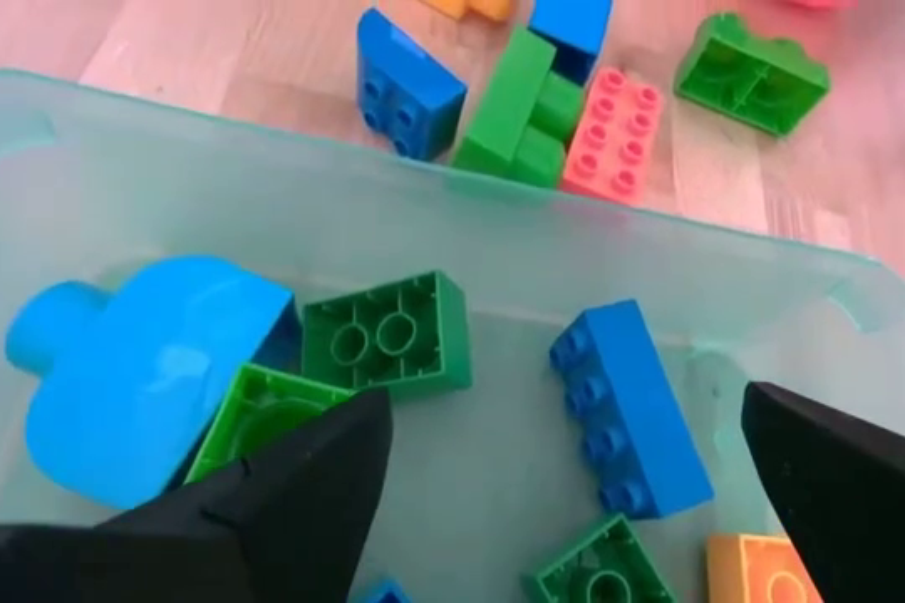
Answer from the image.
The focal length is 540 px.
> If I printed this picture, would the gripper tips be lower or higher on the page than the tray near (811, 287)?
lower
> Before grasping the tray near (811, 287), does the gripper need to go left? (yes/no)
no
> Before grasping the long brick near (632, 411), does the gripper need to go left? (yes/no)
no
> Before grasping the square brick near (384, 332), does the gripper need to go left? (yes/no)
yes
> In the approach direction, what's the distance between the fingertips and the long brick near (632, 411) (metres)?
0.045 m
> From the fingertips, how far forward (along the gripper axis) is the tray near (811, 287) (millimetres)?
68 mm
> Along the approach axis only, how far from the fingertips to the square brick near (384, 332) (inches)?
2.0 in
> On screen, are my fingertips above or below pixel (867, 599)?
above
